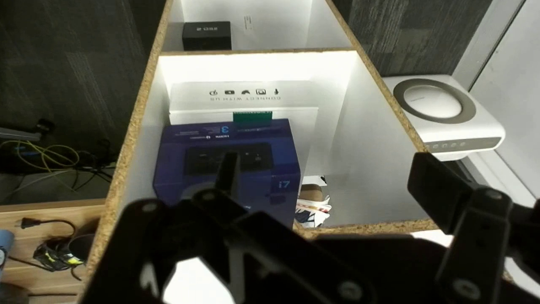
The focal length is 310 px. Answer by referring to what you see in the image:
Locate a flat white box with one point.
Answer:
(244, 97)

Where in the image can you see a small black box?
(207, 36)

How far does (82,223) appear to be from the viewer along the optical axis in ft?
2.458

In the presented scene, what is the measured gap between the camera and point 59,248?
0.788 m

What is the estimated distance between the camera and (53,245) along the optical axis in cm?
79.3

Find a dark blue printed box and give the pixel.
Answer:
(265,186)

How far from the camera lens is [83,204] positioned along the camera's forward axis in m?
0.714

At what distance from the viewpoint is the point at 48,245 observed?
0.788m
